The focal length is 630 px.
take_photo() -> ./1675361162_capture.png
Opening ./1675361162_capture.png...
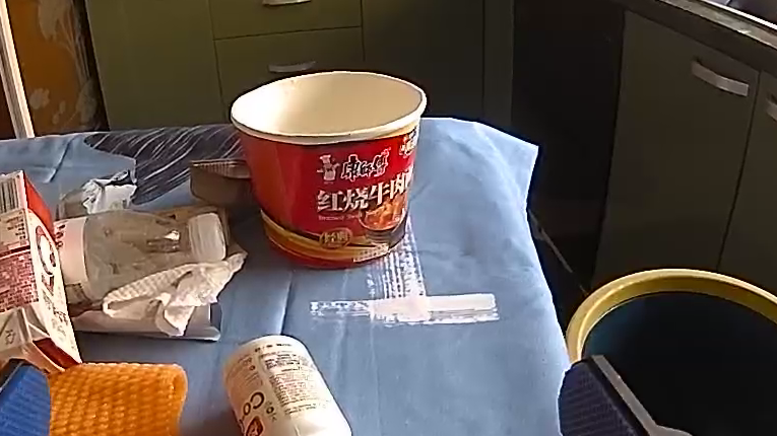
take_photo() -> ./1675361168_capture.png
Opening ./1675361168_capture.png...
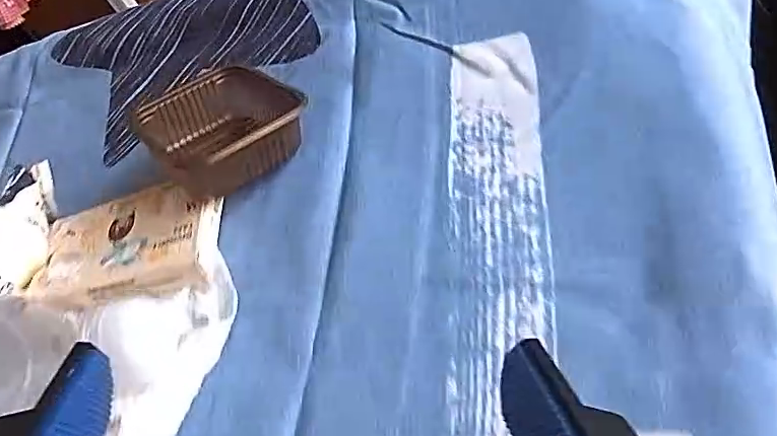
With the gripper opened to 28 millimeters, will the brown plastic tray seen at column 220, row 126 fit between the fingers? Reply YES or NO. NO
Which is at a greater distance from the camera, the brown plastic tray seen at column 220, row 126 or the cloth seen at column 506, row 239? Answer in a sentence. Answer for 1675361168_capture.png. Measured from the camera, the farther of the brown plastic tray seen at column 220, row 126 and the cloth seen at column 506, row 239 is the brown plastic tray.
